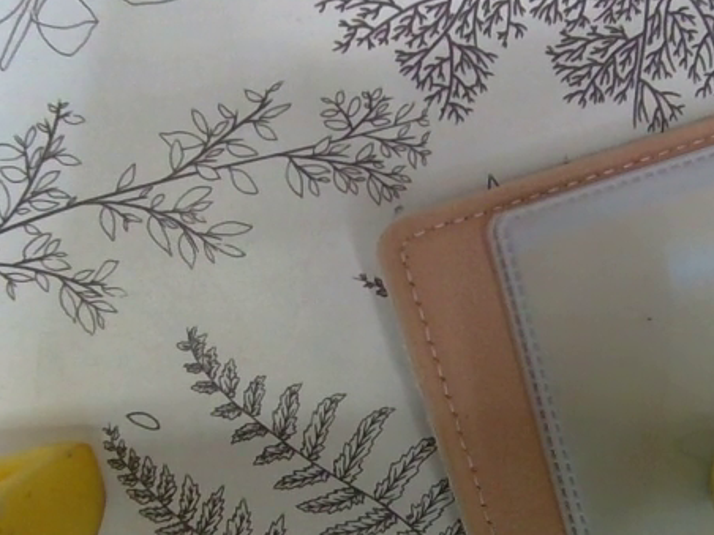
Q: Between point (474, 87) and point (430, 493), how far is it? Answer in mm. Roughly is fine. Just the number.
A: 65
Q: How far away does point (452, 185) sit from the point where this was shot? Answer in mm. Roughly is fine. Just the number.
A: 96
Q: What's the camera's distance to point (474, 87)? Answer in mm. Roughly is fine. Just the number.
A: 95
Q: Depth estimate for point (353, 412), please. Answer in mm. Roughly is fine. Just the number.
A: 99
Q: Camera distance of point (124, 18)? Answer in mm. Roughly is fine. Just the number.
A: 95
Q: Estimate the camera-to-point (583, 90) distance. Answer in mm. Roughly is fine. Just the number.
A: 94
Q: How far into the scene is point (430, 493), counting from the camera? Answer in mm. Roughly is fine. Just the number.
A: 100
